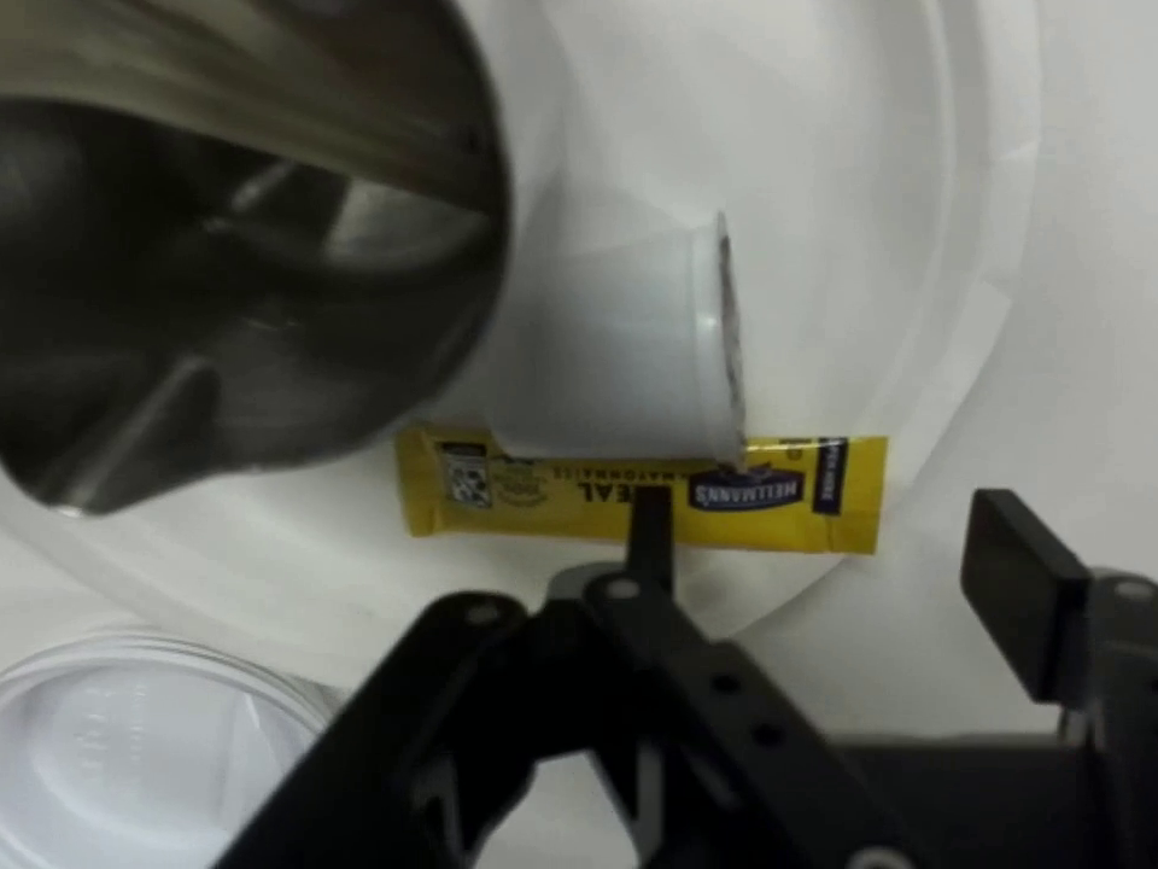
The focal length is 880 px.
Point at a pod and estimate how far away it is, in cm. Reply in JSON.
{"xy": [621, 344], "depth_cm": 15.3}
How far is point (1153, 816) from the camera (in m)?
0.07
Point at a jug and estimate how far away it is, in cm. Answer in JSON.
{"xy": [194, 290], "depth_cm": 12.9}
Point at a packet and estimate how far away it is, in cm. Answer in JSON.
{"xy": [591, 507], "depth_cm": 19.9}
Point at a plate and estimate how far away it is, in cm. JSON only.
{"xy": [844, 158], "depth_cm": 17.7}
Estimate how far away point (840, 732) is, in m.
0.26
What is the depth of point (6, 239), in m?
0.10
